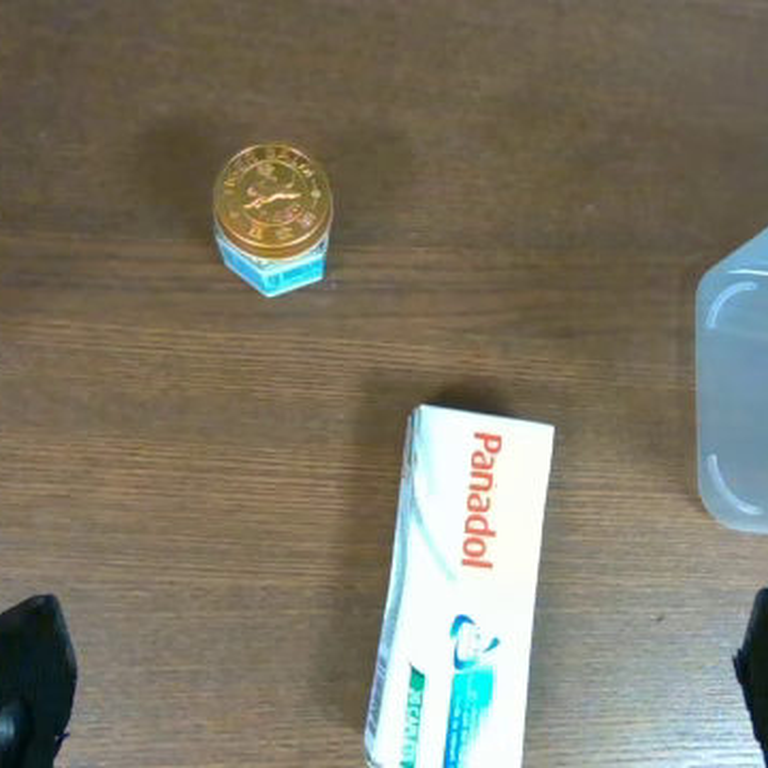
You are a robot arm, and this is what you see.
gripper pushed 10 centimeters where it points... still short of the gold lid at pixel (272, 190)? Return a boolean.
true
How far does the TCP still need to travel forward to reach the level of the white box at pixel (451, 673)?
It's 9.5 centimeters.
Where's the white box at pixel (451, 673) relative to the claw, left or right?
Confirmed: right.
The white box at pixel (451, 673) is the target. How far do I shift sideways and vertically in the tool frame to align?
It's 1.3 centimeters right and 11.6 centimeters down.
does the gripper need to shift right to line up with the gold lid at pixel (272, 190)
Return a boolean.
false
